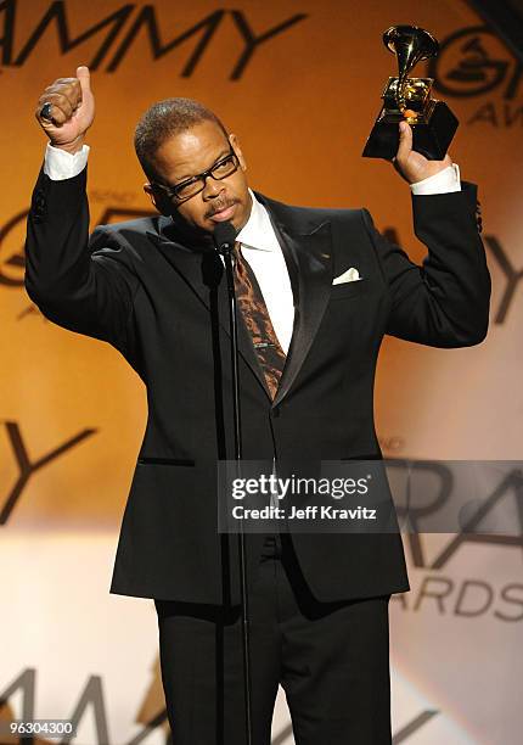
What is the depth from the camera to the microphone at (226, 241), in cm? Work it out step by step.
Edges: (223, 221), (223, 256)
Physical span across the line of sight ≈ 5.0 cm
Span in pixels = 256 − 221 = 35 px
Focal length ≈ 8930 px
Depth = focal length × physical span / span in pixels = 8930 × 5.0 / 35 = 1275.7 cm
